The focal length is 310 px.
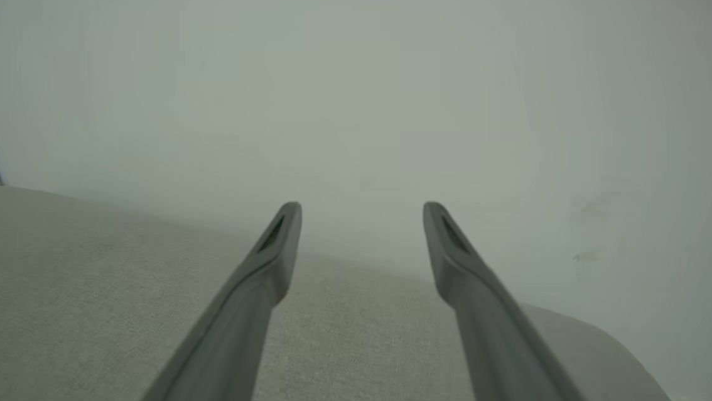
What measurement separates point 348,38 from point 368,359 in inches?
18.53

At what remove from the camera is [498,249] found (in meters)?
0.575

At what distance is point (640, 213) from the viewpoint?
1.661ft

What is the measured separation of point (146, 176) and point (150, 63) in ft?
0.784

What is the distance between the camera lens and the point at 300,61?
52.8 cm

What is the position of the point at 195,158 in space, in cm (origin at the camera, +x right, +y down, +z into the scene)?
(-33.2, -8.7, 62.9)

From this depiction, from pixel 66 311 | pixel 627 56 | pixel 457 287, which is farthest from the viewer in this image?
pixel 627 56

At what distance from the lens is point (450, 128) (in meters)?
0.519

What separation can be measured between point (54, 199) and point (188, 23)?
1.272ft

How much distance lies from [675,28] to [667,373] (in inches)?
26.09

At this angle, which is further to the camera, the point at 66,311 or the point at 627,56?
the point at 627,56

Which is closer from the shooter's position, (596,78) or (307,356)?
(307,356)

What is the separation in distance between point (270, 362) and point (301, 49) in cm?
47.4

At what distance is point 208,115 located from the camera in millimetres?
592

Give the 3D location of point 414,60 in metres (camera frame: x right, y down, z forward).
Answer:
(0.095, -0.229, 0.496)

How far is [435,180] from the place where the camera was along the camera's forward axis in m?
0.553

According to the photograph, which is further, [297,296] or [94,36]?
[94,36]

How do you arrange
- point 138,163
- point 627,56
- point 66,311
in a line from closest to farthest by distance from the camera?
1. point 66,311
2. point 627,56
3. point 138,163

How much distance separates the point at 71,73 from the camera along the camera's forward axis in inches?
24.56

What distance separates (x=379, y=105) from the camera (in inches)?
20.79

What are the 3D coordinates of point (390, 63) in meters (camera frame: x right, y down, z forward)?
(0.056, -0.227, 0.504)

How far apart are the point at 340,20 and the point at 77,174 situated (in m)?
0.715

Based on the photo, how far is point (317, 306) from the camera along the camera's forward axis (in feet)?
1.151
